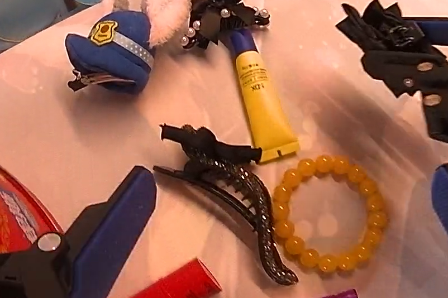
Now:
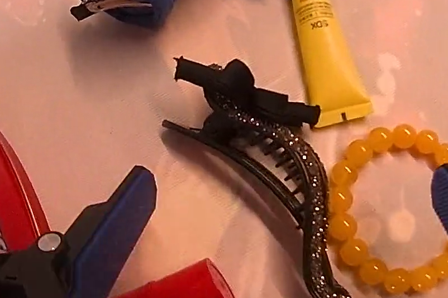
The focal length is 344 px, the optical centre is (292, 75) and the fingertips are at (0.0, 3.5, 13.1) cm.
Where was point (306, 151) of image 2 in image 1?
[254, 180]
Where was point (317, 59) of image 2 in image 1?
[258, 114]
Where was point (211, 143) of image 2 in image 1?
[189, 179]
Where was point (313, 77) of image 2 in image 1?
[256, 126]
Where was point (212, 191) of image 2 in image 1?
[193, 212]
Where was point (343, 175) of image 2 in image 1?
[281, 193]
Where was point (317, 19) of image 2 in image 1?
[256, 83]
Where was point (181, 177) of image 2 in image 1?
[170, 205]
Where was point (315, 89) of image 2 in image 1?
[257, 135]
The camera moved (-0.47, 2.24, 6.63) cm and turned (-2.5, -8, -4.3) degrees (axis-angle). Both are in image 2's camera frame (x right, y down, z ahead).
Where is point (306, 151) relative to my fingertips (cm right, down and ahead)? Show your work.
In image 1: (254, 180)
Lens distortion: too large to triangulate
Depth: about 13.2 cm
Right of the camera = (x - centre x) * depth / focal length = (306 - 292) * 13.2 / 344 = 0.5 cm
Down from the camera = (y - centre y) * depth / focal length = (151 - 75) * 13.2 / 344 = 2.9 cm
Offset = (right, down, depth) - fingertips = (0.5, 2.9, 13.2) - (0.0, 3.5, 13.1) = (0.5, -0.6, 0.1) cm
If I closed now, would that point be between the fingertips? yes
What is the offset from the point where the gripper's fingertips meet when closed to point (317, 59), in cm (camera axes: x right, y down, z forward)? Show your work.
In image 1: (258, 114)
Lens distortion: small
Corrected for the turn = (258, 114) rotated by (2.5, 8, 4.3) degrees = (304, 98)
Parallax in y = 98 - 59 = 39 px
Pixels from centre = 98 - 75 = 23 px
Depth = (focal length * move down - pixels from centre * move ahead) / parallax = (344 * 2.24 - 23 * 6.63) / 39 = (770.56 - 152.49) / 39 = 618.07 / 39 = 15.8 cm
Right of the camera = (x - centre x) * depth / focal length = (317 - 292) * 15.8 / 344 = 1.1 cm
Down from the camera = (y - centre y) * depth / focal length = (59 - 75) * 15.8 / 344 = -0.7 cm
Offset = (right, down, depth) - fingertips = (1.1, -0.7, 15.8) - (0.0, 3.5, 13.1) = (1.1, -4.2, 2.7) cm
If I closed now, would that point be between the fingertips? no
